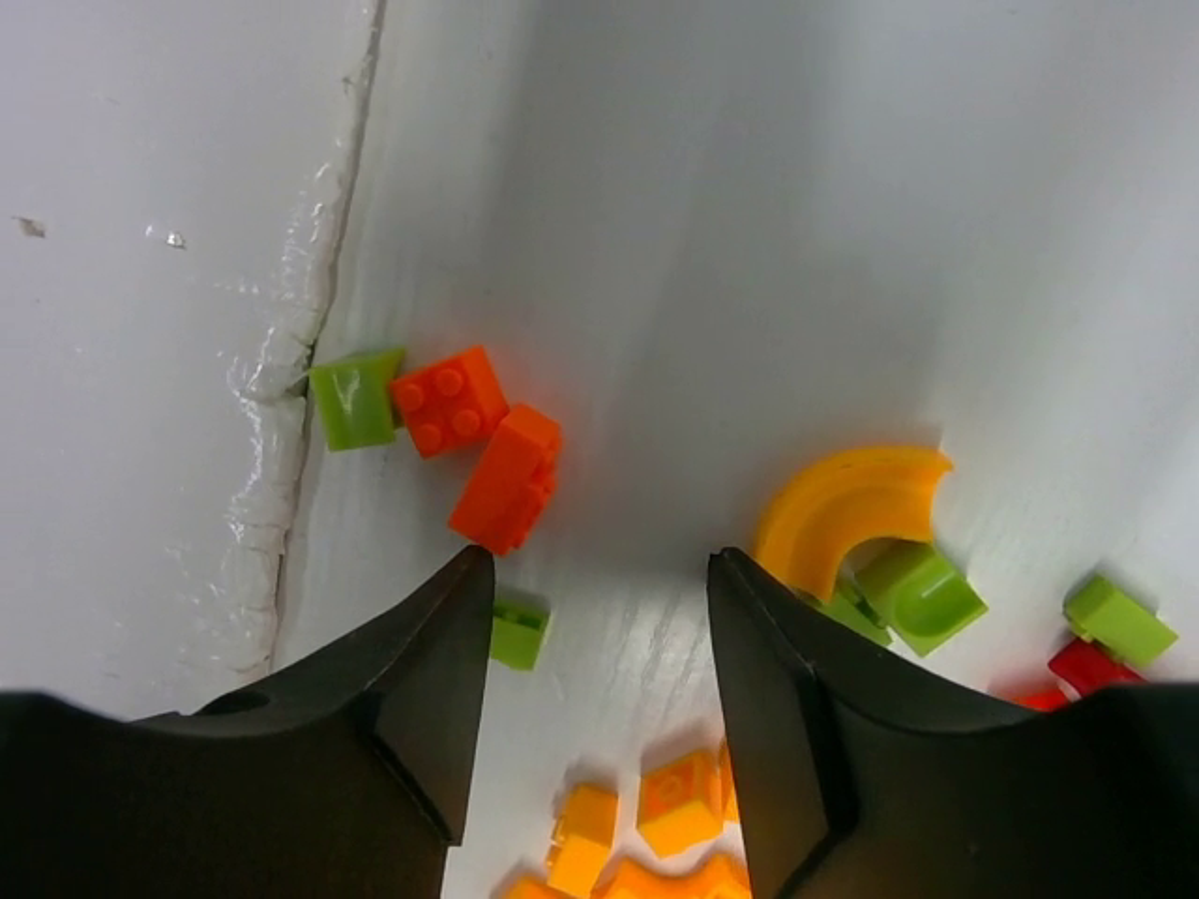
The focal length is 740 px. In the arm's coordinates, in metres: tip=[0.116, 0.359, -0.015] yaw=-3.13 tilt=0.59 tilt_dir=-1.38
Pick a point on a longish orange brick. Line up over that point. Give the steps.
Longish orange brick: at (506, 478)
Spot straight below the gripper: (601, 559)
Gap right in the picture: about -0.016 m
Gap up in the picture: about 0.021 m
Picture right, in the arm's axes = (cos(yaw), sin(yaw)) = (cos(-3.13), sin(-3.13)) = (-1.000, -0.012)
Picture up, in the arm's axes = (-sin(yaw), cos(yaw)) = (0.012, -1.000)
Move = gap right * picture right + gap up * picture up = -0.016 * (-1.000, -0.012) + 0.021 * (0.012, -1.000) = (0.016, -0.021) m
Goal = tip + move = (0.116, 0.359) + (0.016, -0.021) = (0.132, 0.338) m
Length of the move = sqrt(0.016^2 + (-0.021)^2) = 0.026 m
Lined up already (within 0.02 m)? 0.026 >= 0.02, so no
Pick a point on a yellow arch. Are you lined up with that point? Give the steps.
Yellow arch: at (853, 502)
Spot straight below the gripper: (601, 559)
Gap right in the picture: about 0.048 m
Gap up in the picture: about 0.015 m
Picture right, in the arm's axes = (cos(yaw), sin(yaw)) = (cos(-3.13), sin(-3.13)) = (-1.000, -0.012)
Picture up, in the arm's axes = (-sin(yaw), cos(yaw)) = (0.012, -1.000)
Move = gap right * picture right + gap up * picture up = 0.048 * (-1.000, -0.012) + 0.015 * (0.012, -1.000) = (-0.048, -0.016) m
Goal = tip + move = (0.116, 0.359) + (-0.048, -0.016) = (0.068, 0.343) m
Length of the move = sqrt((-0.048)^2 + (-0.016)^2) = 0.051 m
Lined up (within 0.02 m)? 0.051 >= 0.02, so no
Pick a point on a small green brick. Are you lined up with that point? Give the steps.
Small green brick: at (519, 632)
Spot straight below the gripper: (601, 559)
Gap right in the picture: about -0.017 m
Gap up in the picture: about -0.015 m
Picture right, in the arm's axes = (cos(yaw), sin(yaw)) = (cos(-3.13), sin(-3.13)) = (-1.000, -0.012)
Picture up, in the arm's axes = (-sin(yaw), cos(yaw)) = (0.012, -1.000)
Move = gap right * picture right + gap up * picture up = -0.017 * (-1.000, -0.012) + (-0.015) * (0.012, -1.000) = (0.017, 0.015) m
Goal = tip + move = (0.116, 0.359) + (0.017, 0.015) = (0.133, 0.374) m
Length of the move = sqrt(0.017^2 + 0.015^2) = 0.023 m
Lined up (within 0.02 m)? 0.023 >= 0.02, so no
